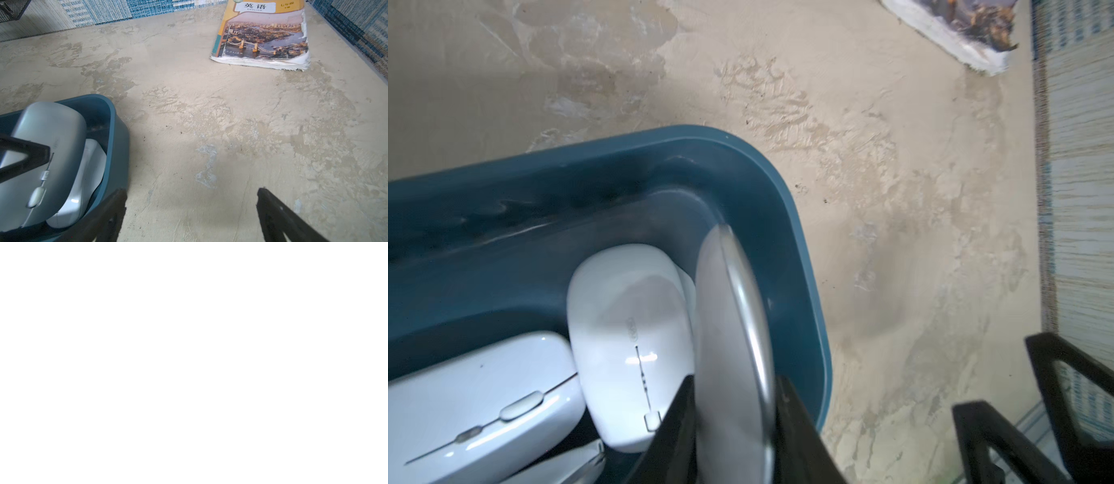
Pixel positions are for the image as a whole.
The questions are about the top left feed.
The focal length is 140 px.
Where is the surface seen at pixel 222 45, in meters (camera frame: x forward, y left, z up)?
(0.303, -0.067, 0.154)

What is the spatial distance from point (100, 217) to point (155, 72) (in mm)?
279

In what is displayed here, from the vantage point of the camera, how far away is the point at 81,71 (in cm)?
34.4

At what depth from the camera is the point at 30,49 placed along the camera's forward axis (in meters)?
0.426

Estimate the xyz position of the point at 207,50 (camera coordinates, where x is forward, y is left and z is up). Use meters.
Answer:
(0.322, -0.038, 0.152)

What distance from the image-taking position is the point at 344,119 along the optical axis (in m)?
0.211

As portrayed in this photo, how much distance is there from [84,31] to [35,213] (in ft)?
1.678

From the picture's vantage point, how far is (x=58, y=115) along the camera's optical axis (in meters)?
0.149

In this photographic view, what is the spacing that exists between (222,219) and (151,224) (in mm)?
92

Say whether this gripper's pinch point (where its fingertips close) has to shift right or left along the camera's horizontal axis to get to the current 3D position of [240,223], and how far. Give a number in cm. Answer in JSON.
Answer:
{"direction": "right", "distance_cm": 5.9}

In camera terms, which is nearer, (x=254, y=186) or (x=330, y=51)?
(x=254, y=186)

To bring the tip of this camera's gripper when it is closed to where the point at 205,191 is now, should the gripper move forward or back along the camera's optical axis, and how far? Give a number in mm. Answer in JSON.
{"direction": "forward", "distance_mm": 90}

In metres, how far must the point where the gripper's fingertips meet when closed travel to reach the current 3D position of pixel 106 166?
0.108

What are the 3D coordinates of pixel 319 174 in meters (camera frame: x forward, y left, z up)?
(0.181, -0.170, -0.068)

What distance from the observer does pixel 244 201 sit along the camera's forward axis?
175 millimetres

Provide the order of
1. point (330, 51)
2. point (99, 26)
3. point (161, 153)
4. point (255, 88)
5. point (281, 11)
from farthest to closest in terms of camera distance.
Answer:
point (99, 26) → point (281, 11) → point (330, 51) → point (255, 88) → point (161, 153)

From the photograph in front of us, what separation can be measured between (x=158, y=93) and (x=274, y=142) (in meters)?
0.220

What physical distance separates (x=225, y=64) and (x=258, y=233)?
270 millimetres

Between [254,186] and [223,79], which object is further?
[223,79]

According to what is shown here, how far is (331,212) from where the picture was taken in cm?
16.1

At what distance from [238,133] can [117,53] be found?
0.356 metres

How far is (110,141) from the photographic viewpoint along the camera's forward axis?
0.533 feet

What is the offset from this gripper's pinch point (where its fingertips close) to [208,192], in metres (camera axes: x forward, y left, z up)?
(0.090, -0.022, -0.041)

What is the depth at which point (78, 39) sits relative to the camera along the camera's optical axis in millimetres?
420

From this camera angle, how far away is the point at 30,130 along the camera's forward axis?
13.0cm

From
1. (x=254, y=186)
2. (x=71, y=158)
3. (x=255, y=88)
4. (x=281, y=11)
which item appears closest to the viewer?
(x=71, y=158)

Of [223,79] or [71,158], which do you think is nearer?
[71,158]
